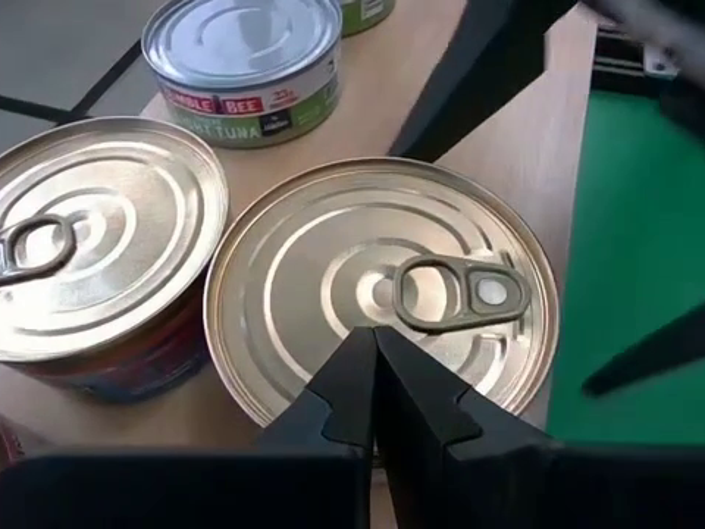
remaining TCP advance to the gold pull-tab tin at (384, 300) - 2.8 cm
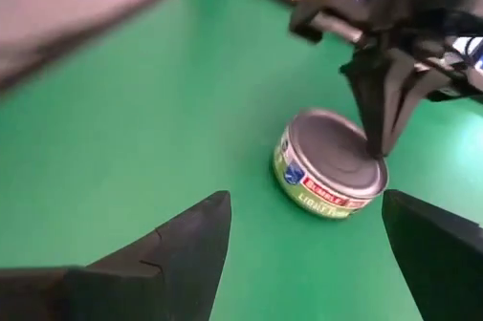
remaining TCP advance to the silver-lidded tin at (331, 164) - 10.0 cm
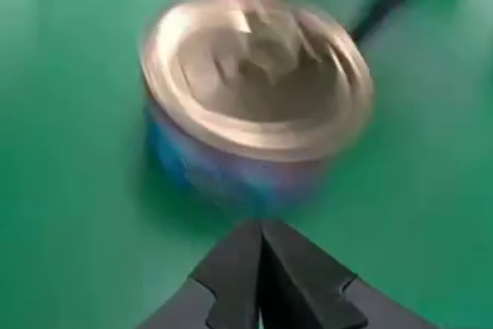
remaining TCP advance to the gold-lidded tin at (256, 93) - 6.9 cm
